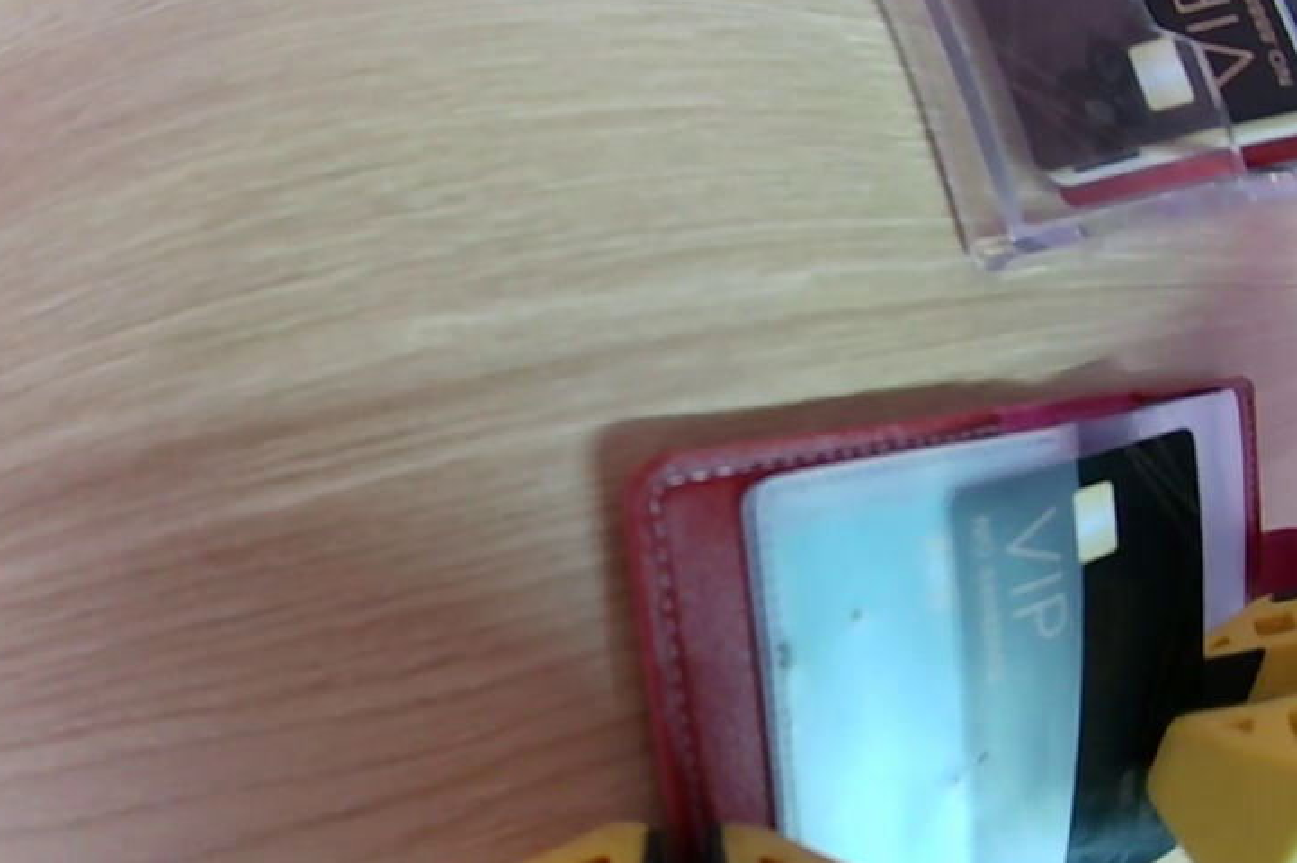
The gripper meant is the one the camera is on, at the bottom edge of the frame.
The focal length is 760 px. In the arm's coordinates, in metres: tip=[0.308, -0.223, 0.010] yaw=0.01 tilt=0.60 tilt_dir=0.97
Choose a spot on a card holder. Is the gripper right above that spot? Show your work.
Card holder: at (686, 639)
Where the gripper would land: (678, 832)
Gap right in the image: about -0.001 m
Gap up in the image: about 0.029 m
Image right, in the arm's axes = (cos(yaw), sin(yaw)) = (cos(0.01), sin(0.01)) = (1.000, 0.010)
Image up, in the arm's axes = (-sin(yaw), cos(yaw)) = (-0.010, 1.000)
Move = gap right * image right + gap up * image up = -0.001 * (1.000, 0.010) + 0.029 * (-0.010, 1.000) = (-0.001, 0.029) m
Goal = tip + move = (0.308, -0.223) + (-0.001, 0.029) = (0.307, -0.194) m
Length of the move = sqrt((-0.001)^2 + 0.029^2) = 0.029 m
Lined up (within 0.02 m)? 0.029 >= 0.02, so no
